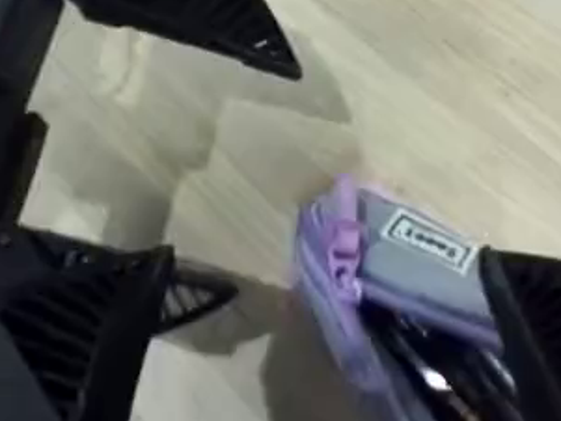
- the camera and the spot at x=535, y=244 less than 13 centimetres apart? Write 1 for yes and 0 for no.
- 0
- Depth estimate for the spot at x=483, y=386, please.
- 23.9 centimetres
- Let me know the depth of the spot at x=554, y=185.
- 33.1 centimetres
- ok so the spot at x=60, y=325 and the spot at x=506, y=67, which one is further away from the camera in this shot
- the spot at x=506, y=67
